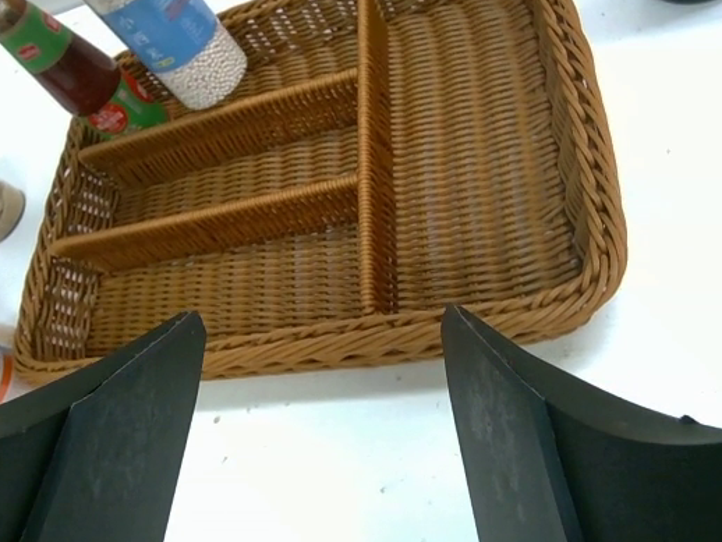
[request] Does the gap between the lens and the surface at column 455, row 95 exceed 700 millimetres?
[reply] no
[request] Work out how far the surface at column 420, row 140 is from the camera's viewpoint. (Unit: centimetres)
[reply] I'd estimate 37.6 centimetres.
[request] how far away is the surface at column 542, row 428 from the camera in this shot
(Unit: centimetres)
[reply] Close to 7.8 centimetres.
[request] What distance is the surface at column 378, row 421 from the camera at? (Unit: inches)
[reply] 12.8 inches from the camera.
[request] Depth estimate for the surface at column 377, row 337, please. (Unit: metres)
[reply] 0.275 metres or so.
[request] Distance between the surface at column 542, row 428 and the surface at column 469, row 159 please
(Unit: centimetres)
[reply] It's about 29.8 centimetres.
